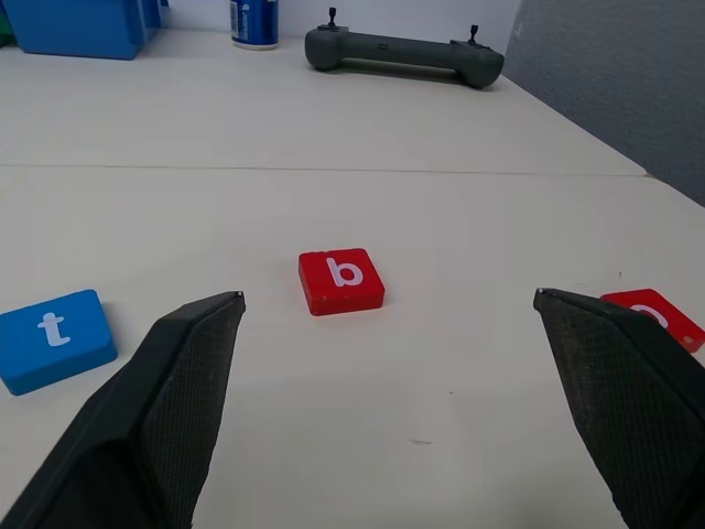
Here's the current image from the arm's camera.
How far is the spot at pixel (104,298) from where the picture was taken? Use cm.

roughly 17.3 centimeters

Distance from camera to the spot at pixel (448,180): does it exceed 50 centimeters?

nope

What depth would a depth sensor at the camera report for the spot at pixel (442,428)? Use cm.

roughly 14.0 centimeters

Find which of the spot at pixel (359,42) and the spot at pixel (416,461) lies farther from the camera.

the spot at pixel (359,42)

